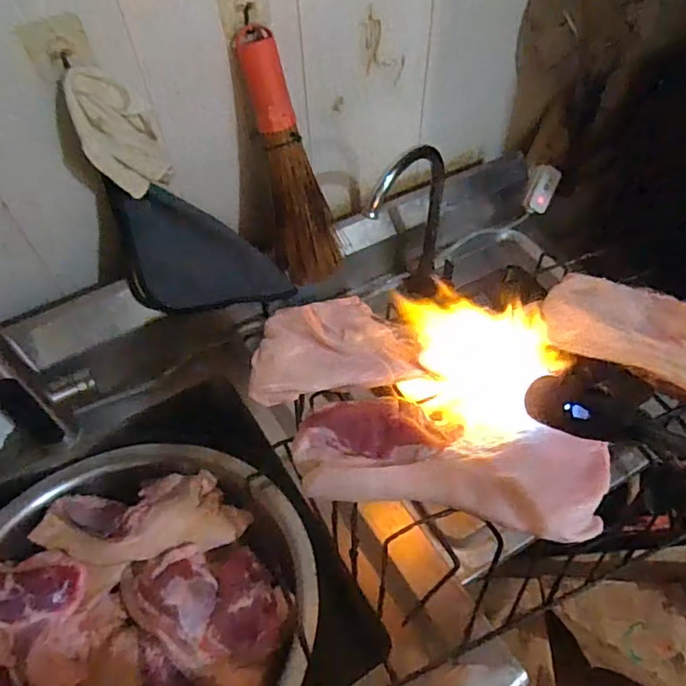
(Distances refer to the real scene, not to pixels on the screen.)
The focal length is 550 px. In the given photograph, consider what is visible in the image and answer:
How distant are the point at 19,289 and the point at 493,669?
2.344 ft

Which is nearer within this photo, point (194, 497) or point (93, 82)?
point (93, 82)

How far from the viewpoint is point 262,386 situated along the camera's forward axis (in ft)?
1.372

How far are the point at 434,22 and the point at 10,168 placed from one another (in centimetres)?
57.2

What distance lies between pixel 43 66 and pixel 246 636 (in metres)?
0.638

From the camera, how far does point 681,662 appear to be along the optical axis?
0.706 meters

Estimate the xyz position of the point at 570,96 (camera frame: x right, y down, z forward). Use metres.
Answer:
(0.378, -0.411, 0.917)

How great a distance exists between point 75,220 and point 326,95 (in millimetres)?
373

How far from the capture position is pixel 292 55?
68.7cm

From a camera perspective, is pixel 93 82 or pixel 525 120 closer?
pixel 93 82

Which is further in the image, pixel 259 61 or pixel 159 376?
pixel 159 376

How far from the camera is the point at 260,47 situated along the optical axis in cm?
63.1

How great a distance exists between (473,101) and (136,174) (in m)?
0.568

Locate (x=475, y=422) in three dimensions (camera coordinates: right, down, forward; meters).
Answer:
(0.102, 0.061, 0.422)

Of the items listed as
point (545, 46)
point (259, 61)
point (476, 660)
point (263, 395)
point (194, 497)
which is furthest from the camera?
point (545, 46)

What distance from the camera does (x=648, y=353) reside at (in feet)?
1.491

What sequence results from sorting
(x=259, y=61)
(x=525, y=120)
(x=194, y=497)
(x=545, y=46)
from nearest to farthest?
(x=259, y=61), (x=194, y=497), (x=545, y=46), (x=525, y=120)

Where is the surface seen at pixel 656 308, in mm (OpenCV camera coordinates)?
(277, -31, 487)

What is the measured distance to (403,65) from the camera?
78.2cm

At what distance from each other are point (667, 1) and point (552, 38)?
1.258ft

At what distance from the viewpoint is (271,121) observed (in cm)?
67.1

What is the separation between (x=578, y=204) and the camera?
4.046 feet

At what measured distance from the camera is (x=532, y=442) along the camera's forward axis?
1.255 ft
